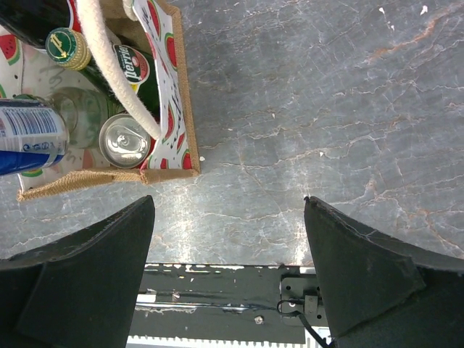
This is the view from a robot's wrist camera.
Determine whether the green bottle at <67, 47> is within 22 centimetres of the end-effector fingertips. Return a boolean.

True

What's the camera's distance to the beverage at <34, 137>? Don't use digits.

Twenty-one centimetres.

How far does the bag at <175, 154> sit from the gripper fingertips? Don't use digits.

Nineteen centimetres.

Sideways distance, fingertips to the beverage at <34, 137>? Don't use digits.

Left by fourteen centimetres.

